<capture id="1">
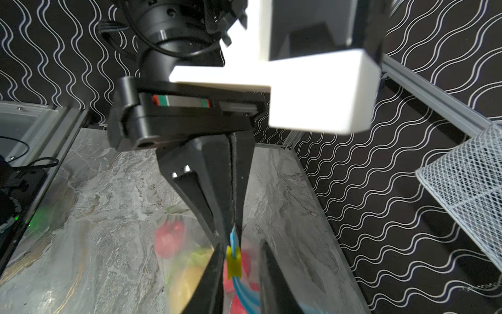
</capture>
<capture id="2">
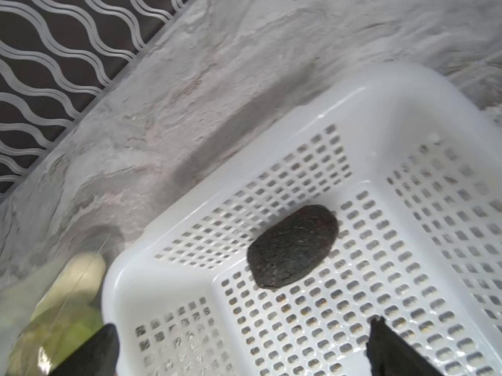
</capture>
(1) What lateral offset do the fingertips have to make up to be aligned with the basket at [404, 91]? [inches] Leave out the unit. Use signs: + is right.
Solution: +3.4
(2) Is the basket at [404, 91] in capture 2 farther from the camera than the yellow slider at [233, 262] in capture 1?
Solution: yes
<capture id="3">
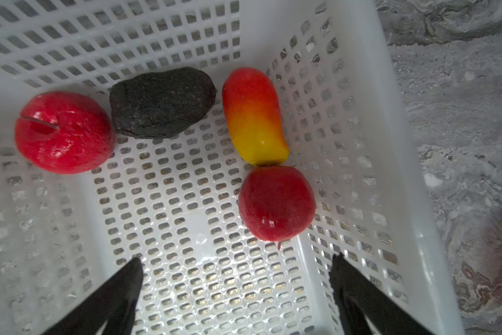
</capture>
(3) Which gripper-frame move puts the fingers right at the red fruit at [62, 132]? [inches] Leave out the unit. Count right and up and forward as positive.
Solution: -4.7, +1.7, +2.6
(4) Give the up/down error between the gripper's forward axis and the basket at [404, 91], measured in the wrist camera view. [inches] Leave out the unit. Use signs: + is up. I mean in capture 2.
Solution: +2.8
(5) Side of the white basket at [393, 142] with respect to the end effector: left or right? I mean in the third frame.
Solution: right
